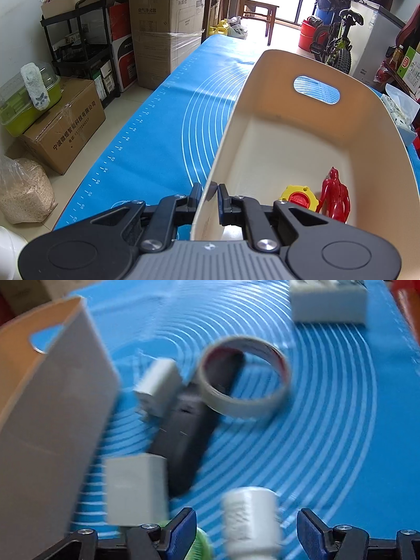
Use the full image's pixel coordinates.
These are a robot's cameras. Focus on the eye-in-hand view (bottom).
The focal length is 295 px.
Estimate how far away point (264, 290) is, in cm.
38.8
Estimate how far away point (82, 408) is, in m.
0.231
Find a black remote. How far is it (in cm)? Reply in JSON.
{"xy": [189, 439], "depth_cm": 23.6}
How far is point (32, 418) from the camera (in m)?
0.169
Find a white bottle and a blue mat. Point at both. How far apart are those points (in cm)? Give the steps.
White bottle: pixel (252, 541), depth: about 16.7 cm
Blue mat: pixel (350, 416), depth: about 24.8 cm
Difference in the image plane: about 12.1 cm
Depth difference = 24.8 - 16.7 = 8.1 cm
Straight-line distance = sqrt(difference in the image plane^2 + depth difference^2) = sqrt(12.1^2 + 8.1^2) = 14.6 cm
